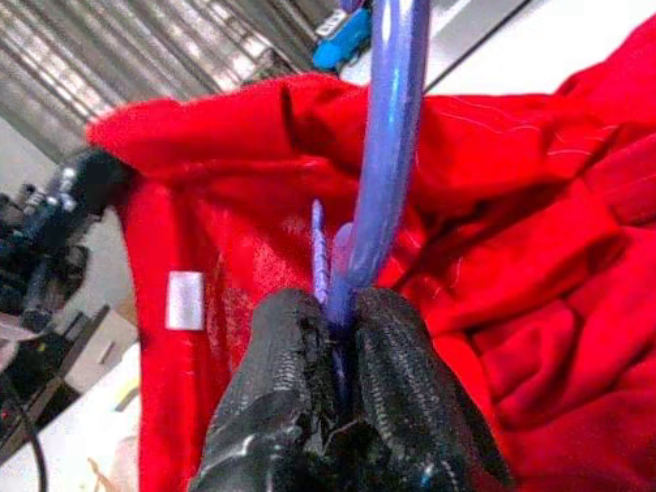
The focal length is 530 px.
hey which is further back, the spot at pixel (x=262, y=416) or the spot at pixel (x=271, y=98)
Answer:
The spot at pixel (x=271, y=98) is the farther one.
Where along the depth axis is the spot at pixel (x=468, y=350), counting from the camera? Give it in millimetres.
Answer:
Maybe 224 mm.
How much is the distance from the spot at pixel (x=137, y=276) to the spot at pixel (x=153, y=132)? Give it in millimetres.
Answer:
Somewhere around 83 mm.
